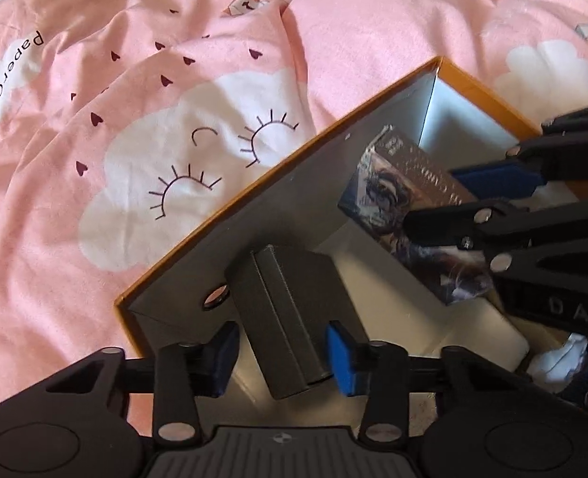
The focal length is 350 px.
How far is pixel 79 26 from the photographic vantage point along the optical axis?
1.081ft

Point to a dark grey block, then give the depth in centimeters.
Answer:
(290, 308), 15.0 centimeters

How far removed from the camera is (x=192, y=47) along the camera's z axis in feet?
0.97

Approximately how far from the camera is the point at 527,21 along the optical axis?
0.703 feet

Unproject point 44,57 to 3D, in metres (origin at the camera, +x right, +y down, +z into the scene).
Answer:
(-0.306, -0.228, 0.313)

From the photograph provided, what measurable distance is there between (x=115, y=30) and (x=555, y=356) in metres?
0.50

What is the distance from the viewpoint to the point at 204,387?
0.09 metres

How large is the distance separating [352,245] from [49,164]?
0.24m

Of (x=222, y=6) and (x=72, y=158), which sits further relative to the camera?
(x=222, y=6)

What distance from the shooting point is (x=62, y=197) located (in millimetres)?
231

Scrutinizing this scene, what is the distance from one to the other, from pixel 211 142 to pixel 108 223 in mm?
101

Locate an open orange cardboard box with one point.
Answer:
(280, 162)

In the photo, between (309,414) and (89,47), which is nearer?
(309,414)

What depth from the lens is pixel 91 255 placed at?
22.1 cm

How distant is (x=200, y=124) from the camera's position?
267mm

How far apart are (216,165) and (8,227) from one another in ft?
0.60

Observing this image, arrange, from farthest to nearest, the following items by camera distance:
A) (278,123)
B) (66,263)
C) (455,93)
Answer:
1. (278,123)
2. (66,263)
3. (455,93)

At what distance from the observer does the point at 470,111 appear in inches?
6.59

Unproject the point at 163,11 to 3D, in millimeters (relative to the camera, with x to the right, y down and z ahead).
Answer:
(-150, -271, 333)
